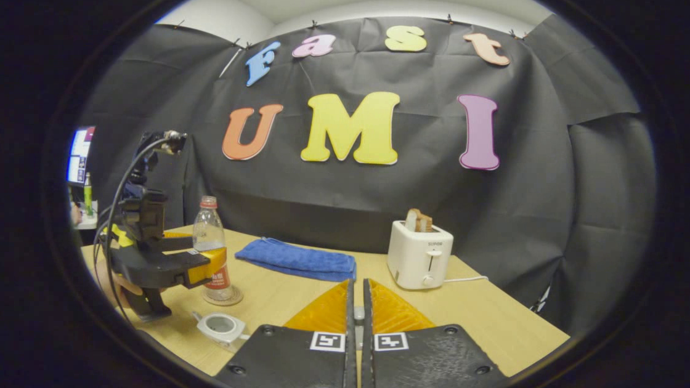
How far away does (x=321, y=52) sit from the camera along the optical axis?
75.4 centimetres

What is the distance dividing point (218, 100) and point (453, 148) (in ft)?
4.106

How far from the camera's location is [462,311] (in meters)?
0.283

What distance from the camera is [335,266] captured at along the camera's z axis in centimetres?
50.0

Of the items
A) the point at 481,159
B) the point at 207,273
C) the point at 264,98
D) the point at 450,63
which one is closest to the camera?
the point at 207,273

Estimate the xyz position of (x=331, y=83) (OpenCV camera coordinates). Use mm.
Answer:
(-69, -530, 715)

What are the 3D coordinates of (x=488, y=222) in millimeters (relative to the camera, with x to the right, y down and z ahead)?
(472, 112, 525)

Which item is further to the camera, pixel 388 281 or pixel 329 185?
pixel 329 185

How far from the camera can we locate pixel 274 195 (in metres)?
0.726

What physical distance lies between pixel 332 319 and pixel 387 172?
23.13 inches

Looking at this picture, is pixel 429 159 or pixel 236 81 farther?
pixel 236 81

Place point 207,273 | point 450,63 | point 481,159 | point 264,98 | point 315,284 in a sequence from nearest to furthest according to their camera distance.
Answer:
1. point 207,273
2. point 315,284
3. point 481,159
4. point 450,63
5. point 264,98

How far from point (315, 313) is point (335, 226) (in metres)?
0.597

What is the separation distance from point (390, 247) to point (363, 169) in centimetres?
30.1

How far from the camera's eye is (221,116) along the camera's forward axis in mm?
847

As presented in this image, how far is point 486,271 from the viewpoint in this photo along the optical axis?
1.691ft

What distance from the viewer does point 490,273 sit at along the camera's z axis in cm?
50.7

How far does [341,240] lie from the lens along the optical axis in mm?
693

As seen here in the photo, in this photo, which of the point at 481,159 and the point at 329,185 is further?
the point at 329,185

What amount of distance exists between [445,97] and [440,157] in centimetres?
27.2

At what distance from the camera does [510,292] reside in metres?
0.438

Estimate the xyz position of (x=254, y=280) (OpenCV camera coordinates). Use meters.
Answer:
(-0.230, 0.242, 0.411)

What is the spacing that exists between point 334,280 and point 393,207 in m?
0.321
